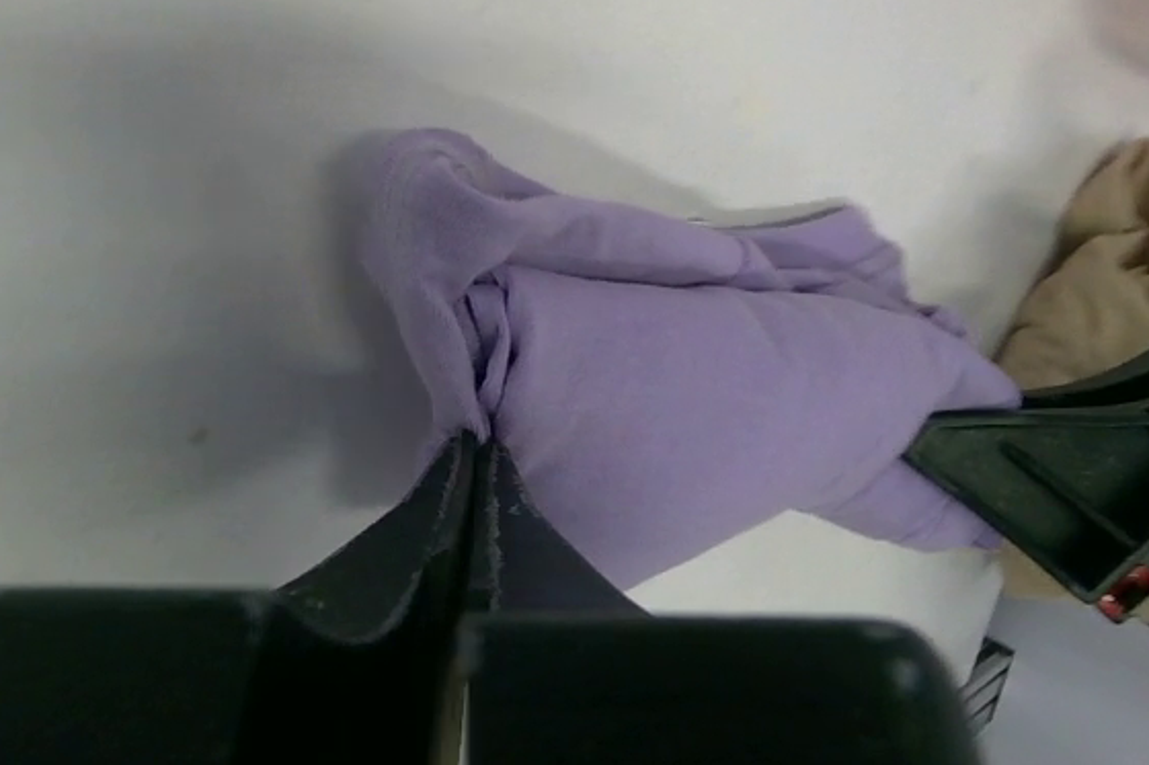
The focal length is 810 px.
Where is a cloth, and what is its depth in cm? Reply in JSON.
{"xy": [686, 380], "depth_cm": 16.8}
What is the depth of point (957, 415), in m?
0.271
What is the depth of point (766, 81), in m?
0.246
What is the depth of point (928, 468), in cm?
27.4
